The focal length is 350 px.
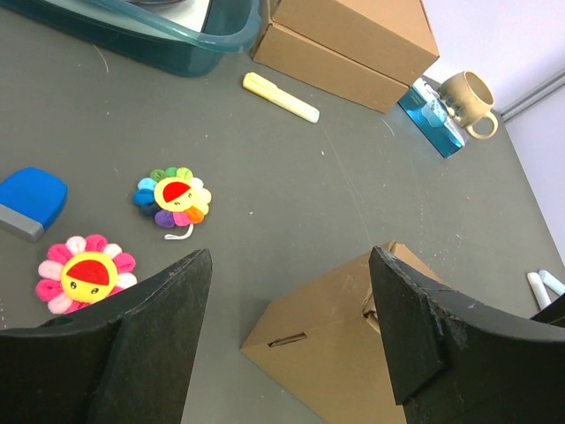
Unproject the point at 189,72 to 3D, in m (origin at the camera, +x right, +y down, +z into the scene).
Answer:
(-0.120, -0.172, 0.422)

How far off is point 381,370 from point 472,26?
29.49 inches

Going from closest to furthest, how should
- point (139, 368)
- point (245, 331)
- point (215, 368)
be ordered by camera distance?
point (139, 368)
point (215, 368)
point (245, 331)

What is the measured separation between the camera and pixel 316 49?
49.2cm

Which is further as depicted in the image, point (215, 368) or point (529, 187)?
point (529, 187)

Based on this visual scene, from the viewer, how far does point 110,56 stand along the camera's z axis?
389mm

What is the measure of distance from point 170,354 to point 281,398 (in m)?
0.26

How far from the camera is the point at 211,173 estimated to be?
0.39 metres

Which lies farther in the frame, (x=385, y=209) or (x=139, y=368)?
(x=385, y=209)

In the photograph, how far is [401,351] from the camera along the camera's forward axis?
0.11m

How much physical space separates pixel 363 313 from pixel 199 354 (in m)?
0.18

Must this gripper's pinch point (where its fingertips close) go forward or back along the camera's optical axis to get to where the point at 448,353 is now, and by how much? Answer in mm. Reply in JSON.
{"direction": "back", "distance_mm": 73}

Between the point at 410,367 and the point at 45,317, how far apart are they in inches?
10.86

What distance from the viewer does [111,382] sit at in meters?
0.07

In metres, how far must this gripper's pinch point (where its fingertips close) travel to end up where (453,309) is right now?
0.08

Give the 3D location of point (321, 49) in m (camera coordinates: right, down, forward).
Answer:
(0.050, -0.235, 0.493)

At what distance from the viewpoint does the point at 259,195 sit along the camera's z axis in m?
0.41

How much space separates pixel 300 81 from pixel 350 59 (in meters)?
0.08

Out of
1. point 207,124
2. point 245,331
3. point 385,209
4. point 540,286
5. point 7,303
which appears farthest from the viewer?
point 540,286

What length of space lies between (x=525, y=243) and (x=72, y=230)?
75.2 cm

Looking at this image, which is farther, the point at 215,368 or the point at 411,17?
the point at 411,17

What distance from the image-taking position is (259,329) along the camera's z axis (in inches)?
12.63

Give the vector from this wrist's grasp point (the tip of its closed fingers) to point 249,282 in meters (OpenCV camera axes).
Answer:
(-0.040, 0.052, 0.206)

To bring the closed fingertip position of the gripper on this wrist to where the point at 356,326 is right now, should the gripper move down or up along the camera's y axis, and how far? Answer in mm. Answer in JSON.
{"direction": "down", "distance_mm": 46}

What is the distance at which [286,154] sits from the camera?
457 mm

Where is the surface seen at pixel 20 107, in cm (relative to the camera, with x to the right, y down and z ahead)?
(-24.8, -9.8, 31.8)

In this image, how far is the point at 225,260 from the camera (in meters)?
0.35
